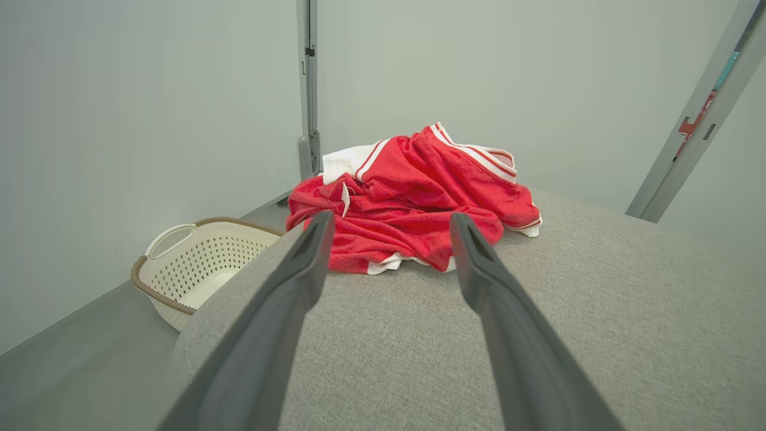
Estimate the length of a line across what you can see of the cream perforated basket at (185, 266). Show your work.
True size ≈ 24.3 cm
Edges: (150, 300), (237, 219)
Apparent size = √((237 - 150)² + (300 - 219)²) = 119 px
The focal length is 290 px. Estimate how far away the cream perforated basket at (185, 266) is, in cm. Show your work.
Depth = focal length × true size / apparent size = 290 × 24.3 / 119 = 59.2 cm
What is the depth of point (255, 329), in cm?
6.3
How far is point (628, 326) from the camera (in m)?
0.256
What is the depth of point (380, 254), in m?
0.288
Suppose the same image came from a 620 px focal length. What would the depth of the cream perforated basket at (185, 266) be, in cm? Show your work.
Depth = focal length × true size / apparent size = 620 × 24.3 / 119 = 126.6 cm
